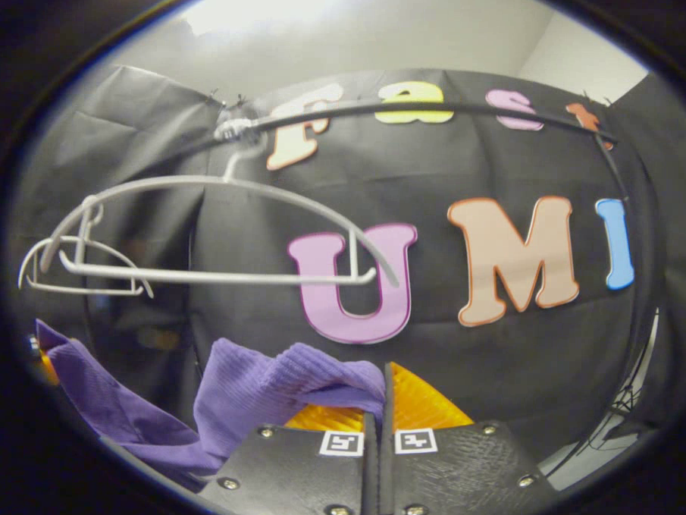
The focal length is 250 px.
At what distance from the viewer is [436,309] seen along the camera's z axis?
45.6 centimetres

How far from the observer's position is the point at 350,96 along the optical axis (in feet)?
2.080

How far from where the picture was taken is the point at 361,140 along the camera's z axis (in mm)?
577

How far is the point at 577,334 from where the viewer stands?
13.50 inches

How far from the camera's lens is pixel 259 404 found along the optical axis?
0.103 m

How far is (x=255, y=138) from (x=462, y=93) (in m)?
0.730

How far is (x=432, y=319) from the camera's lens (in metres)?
0.454

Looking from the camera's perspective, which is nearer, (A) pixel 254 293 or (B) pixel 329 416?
(B) pixel 329 416

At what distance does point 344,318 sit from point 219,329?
1.156ft

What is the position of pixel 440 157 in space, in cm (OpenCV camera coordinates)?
(22.7, -27.8, 50.4)

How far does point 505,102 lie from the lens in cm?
49.8

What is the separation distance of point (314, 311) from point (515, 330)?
0.445 metres

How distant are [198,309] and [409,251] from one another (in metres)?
0.564

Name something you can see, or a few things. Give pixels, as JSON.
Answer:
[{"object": "knit", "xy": [299, 379]}]

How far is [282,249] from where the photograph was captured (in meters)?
0.575

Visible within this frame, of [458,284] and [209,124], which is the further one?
[209,124]

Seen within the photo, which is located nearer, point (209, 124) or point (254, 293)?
point (254, 293)

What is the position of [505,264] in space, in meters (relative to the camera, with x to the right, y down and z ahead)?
(0.336, 0.015, 0.423)
